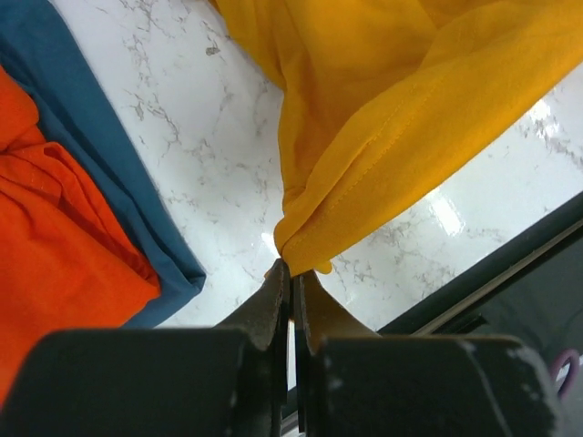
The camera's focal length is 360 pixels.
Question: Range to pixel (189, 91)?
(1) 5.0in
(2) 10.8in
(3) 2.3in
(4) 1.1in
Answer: 2

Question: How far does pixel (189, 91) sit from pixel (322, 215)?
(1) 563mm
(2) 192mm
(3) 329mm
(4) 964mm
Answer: 2

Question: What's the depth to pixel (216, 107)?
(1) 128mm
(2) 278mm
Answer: 2

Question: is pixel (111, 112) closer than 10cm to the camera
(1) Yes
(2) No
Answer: 2

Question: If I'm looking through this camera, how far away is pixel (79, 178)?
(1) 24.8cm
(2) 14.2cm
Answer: 1

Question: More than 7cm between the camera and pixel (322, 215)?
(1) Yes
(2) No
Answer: 1

